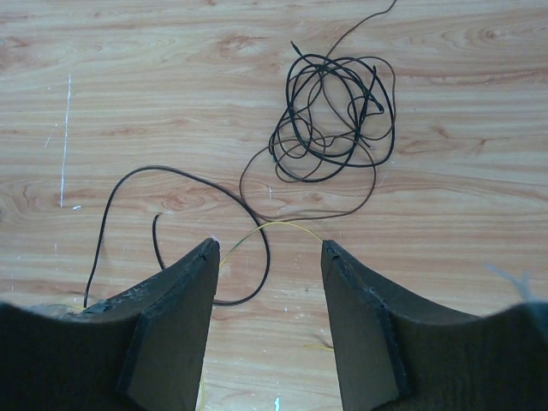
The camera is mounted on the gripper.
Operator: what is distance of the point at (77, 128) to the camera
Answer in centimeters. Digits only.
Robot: 38.6
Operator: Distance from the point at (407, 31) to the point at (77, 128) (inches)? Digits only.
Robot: 15.4
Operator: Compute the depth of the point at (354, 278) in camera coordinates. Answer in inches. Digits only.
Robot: 3.9
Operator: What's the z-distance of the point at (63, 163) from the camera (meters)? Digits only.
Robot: 0.377
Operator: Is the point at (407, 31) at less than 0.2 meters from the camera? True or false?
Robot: false
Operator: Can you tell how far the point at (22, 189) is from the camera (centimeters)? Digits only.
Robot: 37.6
